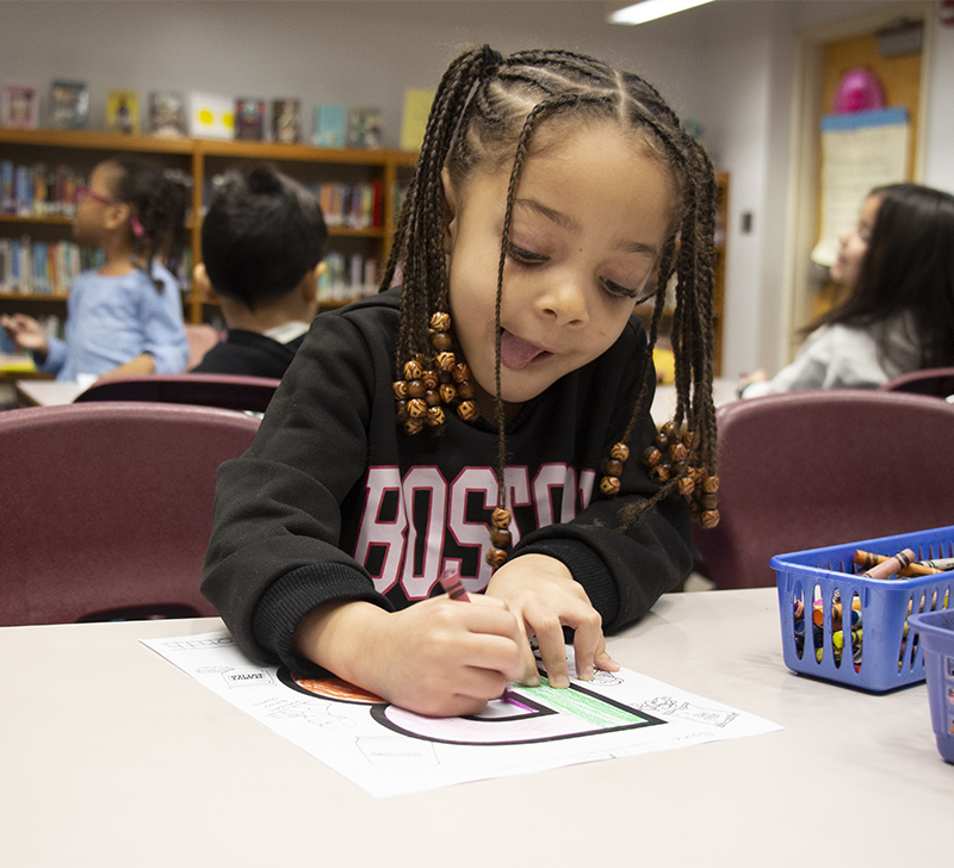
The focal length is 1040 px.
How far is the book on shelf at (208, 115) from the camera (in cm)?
572.3
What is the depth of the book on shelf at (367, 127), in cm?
605.5
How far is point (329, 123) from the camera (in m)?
5.992
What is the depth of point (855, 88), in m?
5.801
